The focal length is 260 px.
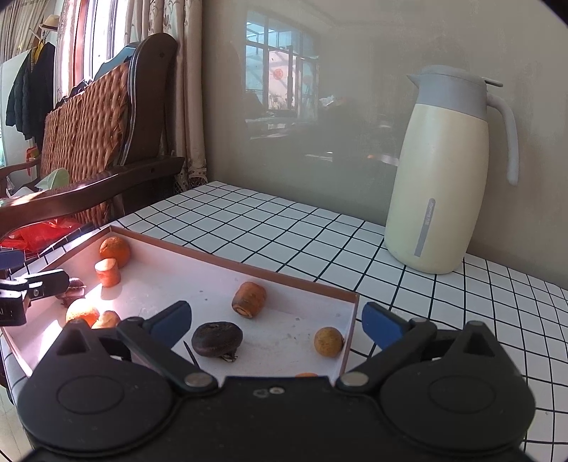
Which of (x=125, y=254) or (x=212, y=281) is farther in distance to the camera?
(x=125, y=254)

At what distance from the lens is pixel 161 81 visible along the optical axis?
0.521 metres

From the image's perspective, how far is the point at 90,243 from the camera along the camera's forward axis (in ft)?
0.951

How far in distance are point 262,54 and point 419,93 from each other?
0.361m

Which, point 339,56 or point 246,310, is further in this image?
point 339,56

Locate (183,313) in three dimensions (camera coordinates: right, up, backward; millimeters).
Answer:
(-43, -33, -114)

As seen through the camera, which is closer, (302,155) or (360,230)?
(360,230)

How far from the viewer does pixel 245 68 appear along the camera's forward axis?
50.2 cm

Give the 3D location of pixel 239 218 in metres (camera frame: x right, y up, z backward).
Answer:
(-0.067, 0.039, -0.456)

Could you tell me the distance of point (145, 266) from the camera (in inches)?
12.22

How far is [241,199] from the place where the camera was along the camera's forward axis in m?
0.532

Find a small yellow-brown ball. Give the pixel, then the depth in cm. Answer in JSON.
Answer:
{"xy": [328, 341], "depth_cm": 20.4}

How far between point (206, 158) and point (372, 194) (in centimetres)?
44.8

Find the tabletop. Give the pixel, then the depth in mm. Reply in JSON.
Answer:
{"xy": [284, 227], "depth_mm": 427}

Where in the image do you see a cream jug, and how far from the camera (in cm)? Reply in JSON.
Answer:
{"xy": [437, 185], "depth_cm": 27.0}

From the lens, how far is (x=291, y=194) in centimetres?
57.1

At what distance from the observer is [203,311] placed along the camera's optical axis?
0.839ft

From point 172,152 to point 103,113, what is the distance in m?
0.248

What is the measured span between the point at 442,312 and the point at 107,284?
1.311ft

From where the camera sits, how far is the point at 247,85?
0.518 m
